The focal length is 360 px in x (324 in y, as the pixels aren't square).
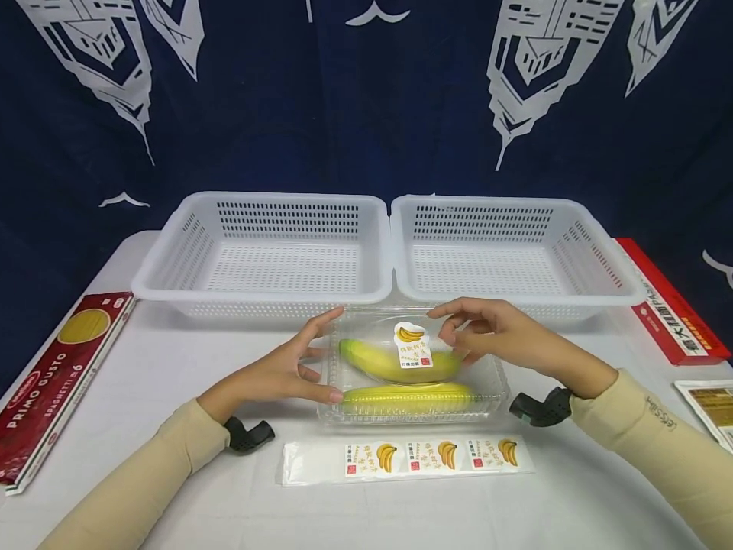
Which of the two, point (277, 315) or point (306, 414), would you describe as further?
point (277, 315)

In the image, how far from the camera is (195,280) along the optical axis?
0.605m

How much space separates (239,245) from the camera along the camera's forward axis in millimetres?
680

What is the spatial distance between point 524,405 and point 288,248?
482mm

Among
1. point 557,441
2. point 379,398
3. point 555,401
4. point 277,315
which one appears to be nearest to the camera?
point 555,401

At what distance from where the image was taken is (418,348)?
0.442 m

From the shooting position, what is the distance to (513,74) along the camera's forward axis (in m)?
0.483

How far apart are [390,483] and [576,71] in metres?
0.607

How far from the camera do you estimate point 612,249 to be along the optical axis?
573 millimetres

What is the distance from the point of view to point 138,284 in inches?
18.98

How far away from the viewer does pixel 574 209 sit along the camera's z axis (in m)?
0.644

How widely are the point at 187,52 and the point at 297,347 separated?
0.422 metres

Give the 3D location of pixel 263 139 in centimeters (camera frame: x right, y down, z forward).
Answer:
(-16.2, -23.7, 57.3)

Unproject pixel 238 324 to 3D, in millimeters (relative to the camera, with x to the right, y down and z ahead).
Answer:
(-200, 86, 568)

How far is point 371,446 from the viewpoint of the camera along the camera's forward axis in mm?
434

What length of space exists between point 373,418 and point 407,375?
9.2 cm

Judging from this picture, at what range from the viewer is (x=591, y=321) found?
0.579 metres

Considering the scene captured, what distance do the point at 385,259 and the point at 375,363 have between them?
0.164 m

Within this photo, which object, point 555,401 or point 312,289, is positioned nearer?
point 555,401

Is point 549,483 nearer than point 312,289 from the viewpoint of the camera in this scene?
Yes

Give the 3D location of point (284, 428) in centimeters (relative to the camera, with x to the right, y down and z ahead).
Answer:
(-10.2, 21.3, 45.6)

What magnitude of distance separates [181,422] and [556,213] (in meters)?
0.673

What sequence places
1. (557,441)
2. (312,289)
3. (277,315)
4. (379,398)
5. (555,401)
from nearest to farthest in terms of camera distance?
1. (555,401)
2. (379,398)
3. (557,441)
4. (277,315)
5. (312,289)
